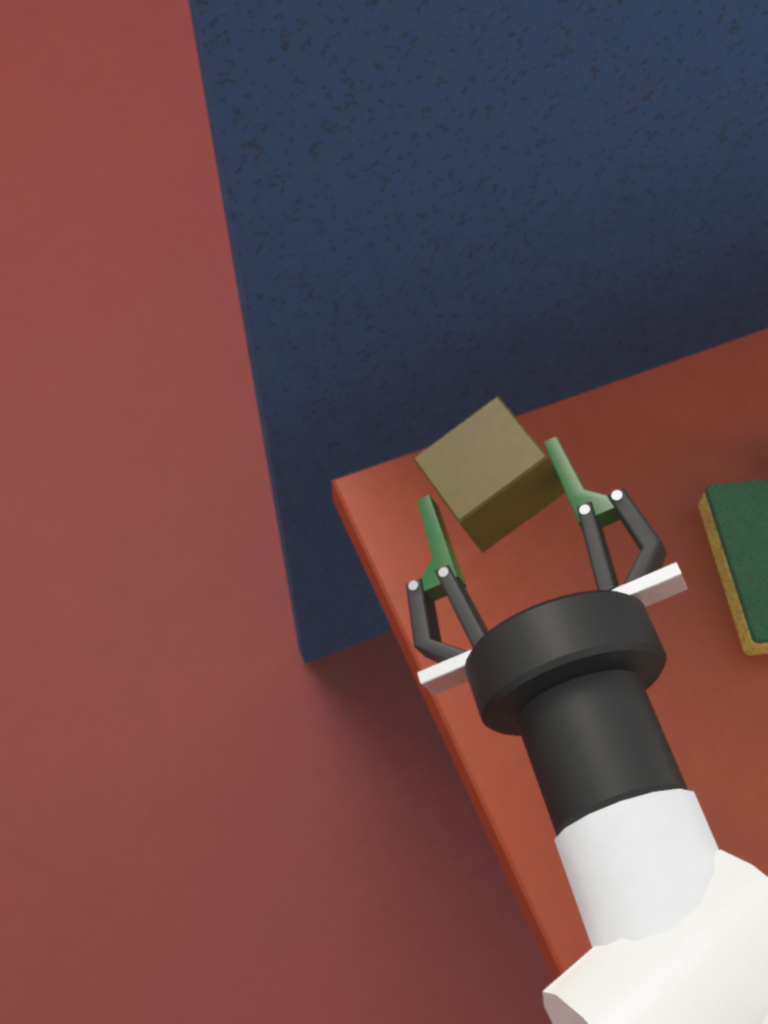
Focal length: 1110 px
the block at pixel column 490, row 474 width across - 4.9cm
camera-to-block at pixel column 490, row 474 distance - 49.6cm
